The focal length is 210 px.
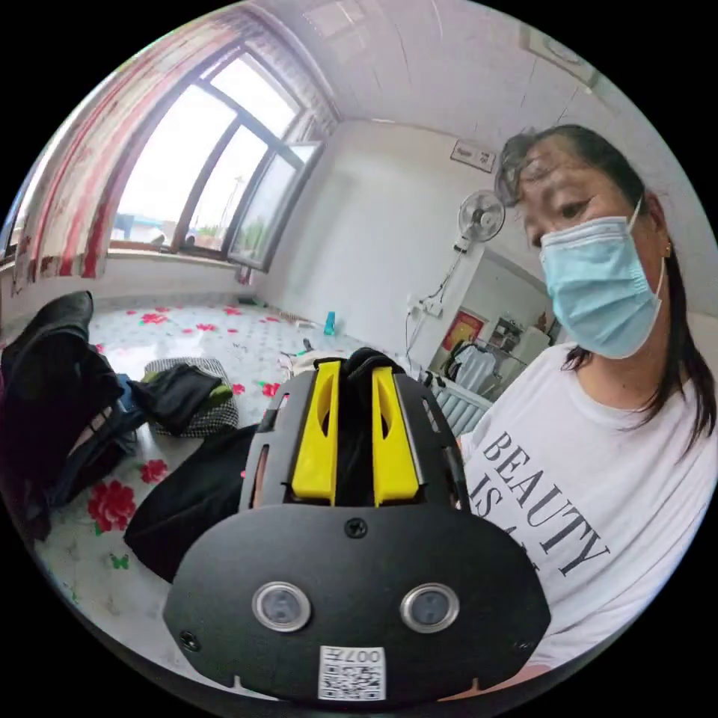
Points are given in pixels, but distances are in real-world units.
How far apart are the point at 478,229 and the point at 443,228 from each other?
36.5cm

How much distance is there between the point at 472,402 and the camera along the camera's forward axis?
212.9 cm

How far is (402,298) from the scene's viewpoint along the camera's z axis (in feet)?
7.135

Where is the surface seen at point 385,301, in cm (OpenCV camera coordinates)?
(25.8, -68.7, 222.6)

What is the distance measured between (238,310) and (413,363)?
2031 millimetres

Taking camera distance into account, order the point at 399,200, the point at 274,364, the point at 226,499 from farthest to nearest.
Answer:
1. the point at 399,200
2. the point at 274,364
3. the point at 226,499

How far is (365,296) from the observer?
7.417 ft

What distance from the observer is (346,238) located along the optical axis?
2122mm

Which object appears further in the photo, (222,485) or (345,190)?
(345,190)

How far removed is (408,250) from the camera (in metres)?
2.004

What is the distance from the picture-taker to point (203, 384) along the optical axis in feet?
2.068

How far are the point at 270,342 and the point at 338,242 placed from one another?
142.2cm

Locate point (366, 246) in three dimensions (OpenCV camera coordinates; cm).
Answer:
(4.6, -129.5, 209.9)

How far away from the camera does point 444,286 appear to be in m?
2.027

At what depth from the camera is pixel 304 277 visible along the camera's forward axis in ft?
7.740

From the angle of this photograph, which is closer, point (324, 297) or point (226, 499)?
point (226, 499)

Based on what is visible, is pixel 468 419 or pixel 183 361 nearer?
pixel 183 361

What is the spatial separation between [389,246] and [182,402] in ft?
7.331

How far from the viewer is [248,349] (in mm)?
1333

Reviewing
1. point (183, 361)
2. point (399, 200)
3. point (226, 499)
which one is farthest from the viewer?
point (399, 200)

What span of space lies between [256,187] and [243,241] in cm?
76.5

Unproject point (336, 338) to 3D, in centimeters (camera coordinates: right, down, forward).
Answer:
(-27.8, -28.6, 225.3)

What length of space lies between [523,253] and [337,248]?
6.705 feet
